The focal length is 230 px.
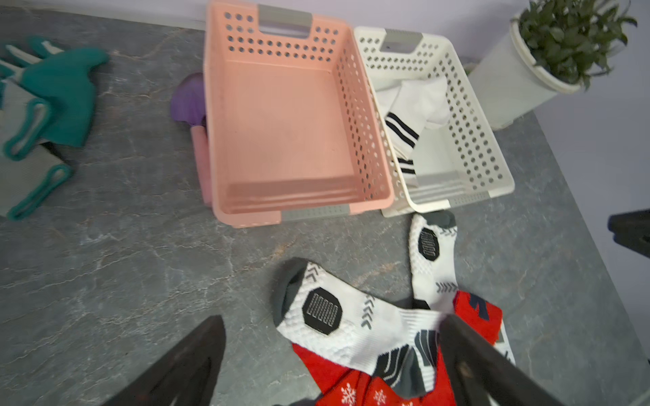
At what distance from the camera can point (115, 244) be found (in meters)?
0.266

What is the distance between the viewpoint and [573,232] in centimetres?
49.3

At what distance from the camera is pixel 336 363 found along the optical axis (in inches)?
11.12

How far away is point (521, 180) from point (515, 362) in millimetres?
335

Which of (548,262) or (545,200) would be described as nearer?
(548,262)

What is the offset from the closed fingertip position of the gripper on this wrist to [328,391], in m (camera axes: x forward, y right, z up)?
(0.179, 0.001, -0.166)

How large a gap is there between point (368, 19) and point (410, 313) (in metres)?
0.517

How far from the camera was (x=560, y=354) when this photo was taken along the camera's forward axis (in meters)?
0.390

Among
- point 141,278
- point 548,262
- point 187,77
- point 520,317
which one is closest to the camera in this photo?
point 141,278

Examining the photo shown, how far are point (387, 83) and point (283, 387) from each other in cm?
50.0

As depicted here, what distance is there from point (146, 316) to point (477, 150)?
533 millimetres

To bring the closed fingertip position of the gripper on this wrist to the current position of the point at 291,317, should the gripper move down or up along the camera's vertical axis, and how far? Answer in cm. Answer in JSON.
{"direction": "down", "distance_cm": 7.9}

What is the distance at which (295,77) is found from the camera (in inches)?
15.91

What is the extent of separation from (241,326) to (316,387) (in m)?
0.115

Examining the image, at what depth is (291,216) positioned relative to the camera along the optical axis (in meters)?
0.246

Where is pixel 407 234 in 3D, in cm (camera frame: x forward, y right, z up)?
(37.8, 13.3, -5.3)

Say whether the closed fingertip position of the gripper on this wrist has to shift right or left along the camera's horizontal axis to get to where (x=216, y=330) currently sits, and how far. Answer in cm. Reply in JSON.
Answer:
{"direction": "left", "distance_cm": 4.4}

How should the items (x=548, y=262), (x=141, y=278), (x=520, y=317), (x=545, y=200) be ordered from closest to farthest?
1. (x=141, y=278)
2. (x=520, y=317)
3. (x=548, y=262)
4. (x=545, y=200)

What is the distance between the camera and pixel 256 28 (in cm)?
34.4

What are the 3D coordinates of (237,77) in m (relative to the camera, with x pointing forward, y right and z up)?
(0.373, -0.147, 0.188)

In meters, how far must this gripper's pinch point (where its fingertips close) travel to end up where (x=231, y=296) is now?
0.229

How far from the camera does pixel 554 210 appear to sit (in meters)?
0.496

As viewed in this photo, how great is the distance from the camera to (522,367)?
0.363 metres

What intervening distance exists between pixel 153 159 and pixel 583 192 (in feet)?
2.754

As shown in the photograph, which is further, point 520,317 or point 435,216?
point 520,317

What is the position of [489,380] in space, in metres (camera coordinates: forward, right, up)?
(0.067, 0.048, -0.050)

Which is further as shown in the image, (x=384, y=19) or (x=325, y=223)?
(x=384, y=19)
